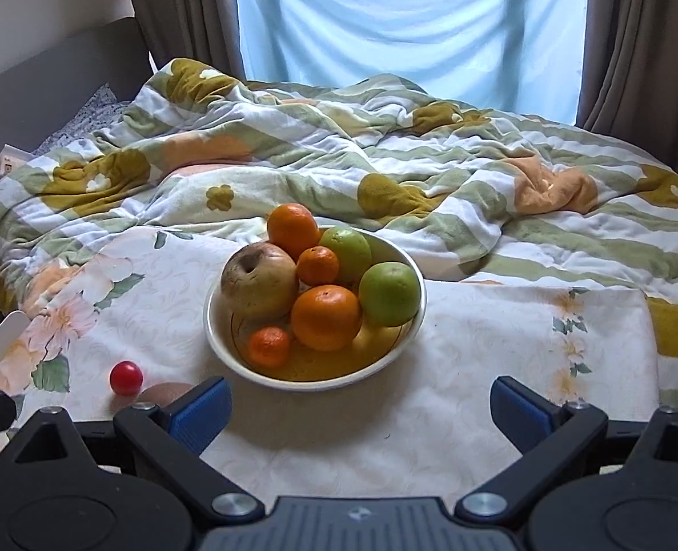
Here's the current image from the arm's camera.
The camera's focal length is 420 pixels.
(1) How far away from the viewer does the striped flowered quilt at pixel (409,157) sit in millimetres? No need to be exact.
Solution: 978 mm
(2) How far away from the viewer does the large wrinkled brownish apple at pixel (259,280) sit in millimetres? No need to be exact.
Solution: 347 mm
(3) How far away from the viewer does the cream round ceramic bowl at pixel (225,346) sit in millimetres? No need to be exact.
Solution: 350 mm
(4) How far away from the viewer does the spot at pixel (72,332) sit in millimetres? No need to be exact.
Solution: 402 mm
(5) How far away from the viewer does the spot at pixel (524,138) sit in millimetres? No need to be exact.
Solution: 948 mm
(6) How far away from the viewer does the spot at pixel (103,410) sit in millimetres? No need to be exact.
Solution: 330 mm
